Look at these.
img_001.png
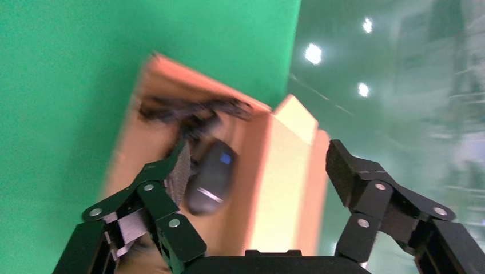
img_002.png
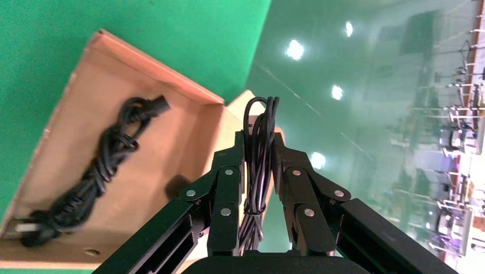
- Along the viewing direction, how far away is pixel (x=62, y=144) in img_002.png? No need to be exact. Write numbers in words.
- twenty-eight centimetres
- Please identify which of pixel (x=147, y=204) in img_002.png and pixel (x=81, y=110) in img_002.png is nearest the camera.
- pixel (x=81, y=110) in img_002.png
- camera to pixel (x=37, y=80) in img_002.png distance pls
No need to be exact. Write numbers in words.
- twenty-six centimetres
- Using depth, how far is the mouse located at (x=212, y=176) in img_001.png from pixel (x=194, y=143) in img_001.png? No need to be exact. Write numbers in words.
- five centimetres
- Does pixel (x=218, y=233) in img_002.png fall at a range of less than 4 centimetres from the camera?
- no
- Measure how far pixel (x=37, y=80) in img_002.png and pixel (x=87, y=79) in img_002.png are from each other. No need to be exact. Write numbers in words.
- five centimetres
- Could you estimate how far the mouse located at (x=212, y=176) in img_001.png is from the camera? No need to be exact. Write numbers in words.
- thirty-six centimetres
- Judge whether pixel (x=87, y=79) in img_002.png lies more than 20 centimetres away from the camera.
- yes
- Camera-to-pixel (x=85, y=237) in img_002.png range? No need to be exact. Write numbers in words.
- thirty centimetres
